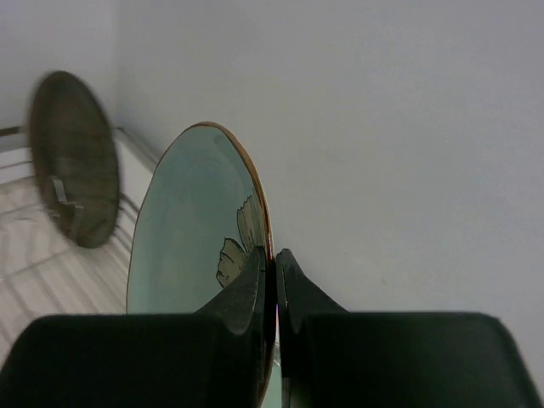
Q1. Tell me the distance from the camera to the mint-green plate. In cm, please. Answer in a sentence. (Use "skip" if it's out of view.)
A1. The camera is separated from the mint-green plate by 19.8 cm.

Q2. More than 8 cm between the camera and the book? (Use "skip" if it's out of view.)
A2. skip

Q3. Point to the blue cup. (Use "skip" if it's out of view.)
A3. skip

